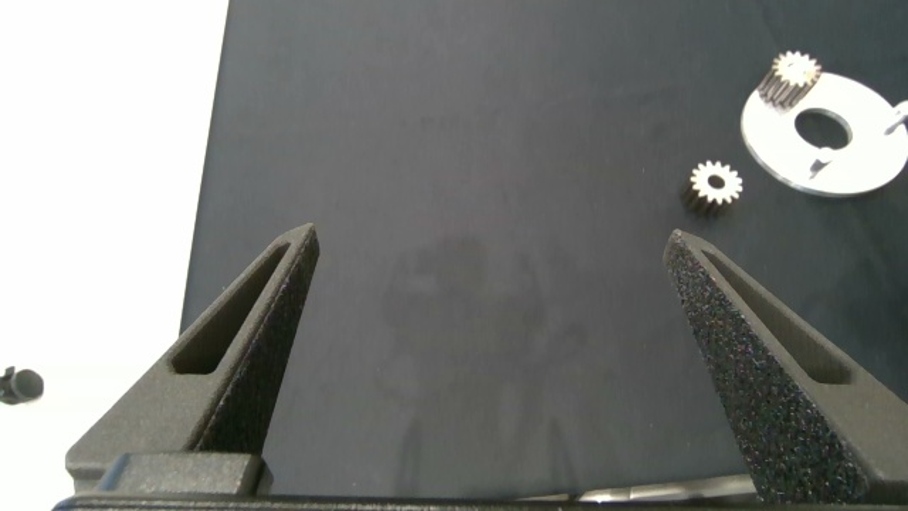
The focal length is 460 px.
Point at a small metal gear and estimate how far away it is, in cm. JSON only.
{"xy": [796, 71], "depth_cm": 42.6}
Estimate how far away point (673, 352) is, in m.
0.363
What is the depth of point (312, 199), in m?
0.442
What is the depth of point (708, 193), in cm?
38.8
